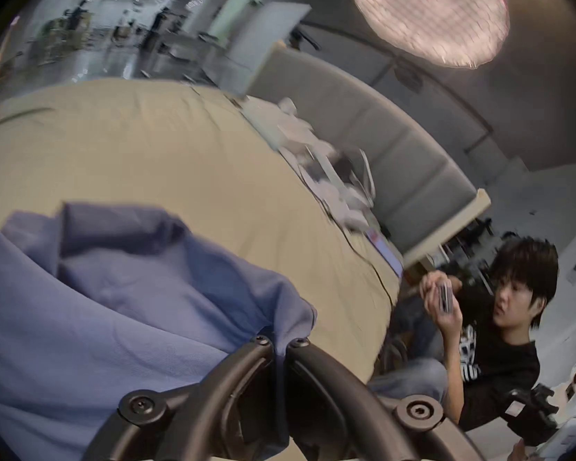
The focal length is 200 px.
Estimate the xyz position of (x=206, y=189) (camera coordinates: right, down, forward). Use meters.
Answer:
(-0.127, -0.064, 0.287)

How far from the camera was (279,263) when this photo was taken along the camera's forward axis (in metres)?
0.272

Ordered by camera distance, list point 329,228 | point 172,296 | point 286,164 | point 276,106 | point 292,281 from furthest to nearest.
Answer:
point 276,106 → point 286,164 → point 329,228 → point 292,281 → point 172,296

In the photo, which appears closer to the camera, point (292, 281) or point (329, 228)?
point (292, 281)

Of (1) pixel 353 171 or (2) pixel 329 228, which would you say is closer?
(2) pixel 329 228

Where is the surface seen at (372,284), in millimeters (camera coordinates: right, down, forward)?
(173, 109, 370)

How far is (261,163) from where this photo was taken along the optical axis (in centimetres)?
44.8

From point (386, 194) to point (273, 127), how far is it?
42.6cm

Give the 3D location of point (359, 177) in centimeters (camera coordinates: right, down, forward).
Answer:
(21.4, -16.3, 55.6)

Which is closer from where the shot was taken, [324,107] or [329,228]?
[329,228]

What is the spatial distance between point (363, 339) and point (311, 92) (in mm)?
839

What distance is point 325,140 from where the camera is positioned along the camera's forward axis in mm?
692

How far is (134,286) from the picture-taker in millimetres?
135

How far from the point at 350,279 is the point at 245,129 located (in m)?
0.516

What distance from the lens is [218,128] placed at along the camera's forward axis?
0.459m

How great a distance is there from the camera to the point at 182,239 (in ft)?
0.615

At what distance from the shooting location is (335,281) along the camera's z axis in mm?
314

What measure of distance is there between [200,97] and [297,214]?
60.0 centimetres

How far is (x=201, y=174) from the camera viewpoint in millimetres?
305

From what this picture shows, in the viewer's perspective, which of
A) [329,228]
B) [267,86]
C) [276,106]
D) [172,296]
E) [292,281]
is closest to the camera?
[172,296]

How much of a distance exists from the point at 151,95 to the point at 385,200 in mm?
831

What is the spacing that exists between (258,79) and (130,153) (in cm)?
86.7

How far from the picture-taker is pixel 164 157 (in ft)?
0.921
